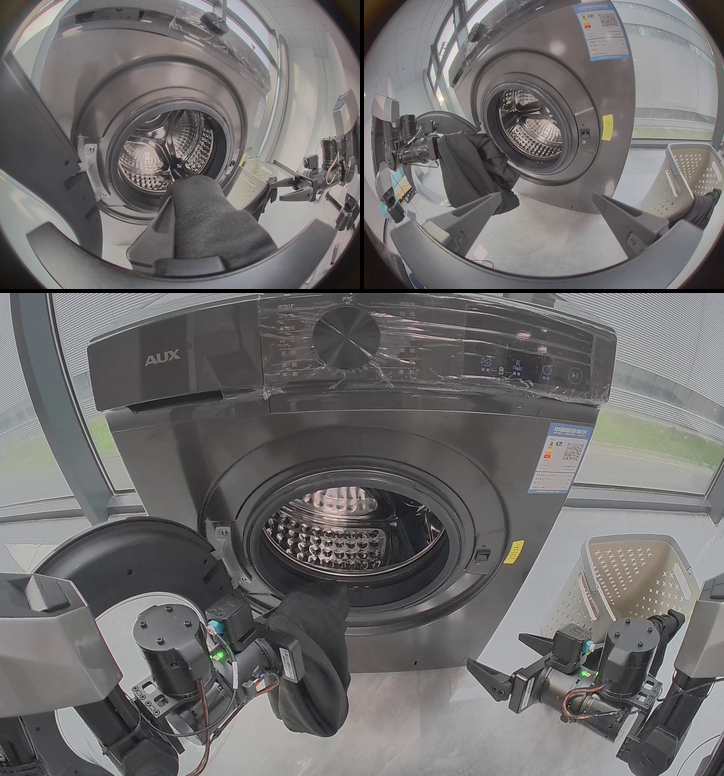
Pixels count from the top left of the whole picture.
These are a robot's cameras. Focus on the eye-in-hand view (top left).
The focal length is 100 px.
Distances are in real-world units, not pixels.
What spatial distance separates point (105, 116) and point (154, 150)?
379 millimetres

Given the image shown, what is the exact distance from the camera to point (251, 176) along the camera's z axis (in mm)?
487

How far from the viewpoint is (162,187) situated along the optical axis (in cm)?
36.9

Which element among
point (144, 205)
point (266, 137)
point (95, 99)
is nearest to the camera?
point (95, 99)

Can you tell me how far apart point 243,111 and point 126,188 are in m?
0.368

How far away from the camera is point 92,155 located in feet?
0.442

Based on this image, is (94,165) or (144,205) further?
(144,205)

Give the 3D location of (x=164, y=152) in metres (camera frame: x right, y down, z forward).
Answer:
(-0.084, 0.044, 0.518)

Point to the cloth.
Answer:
[213, 222]

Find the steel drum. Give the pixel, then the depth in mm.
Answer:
(161, 151), 510 mm

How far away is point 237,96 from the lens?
0.205 metres

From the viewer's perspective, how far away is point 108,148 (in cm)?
14.4

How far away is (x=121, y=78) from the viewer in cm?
11.2

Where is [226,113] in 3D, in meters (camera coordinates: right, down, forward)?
(0.115, -0.074, 0.219)

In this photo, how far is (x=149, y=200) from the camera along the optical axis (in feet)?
0.874

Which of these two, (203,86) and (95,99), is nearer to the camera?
(95,99)

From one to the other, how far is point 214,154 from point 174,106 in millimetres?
233

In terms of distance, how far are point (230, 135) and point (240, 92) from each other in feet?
0.379

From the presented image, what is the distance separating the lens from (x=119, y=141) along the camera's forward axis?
146 mm
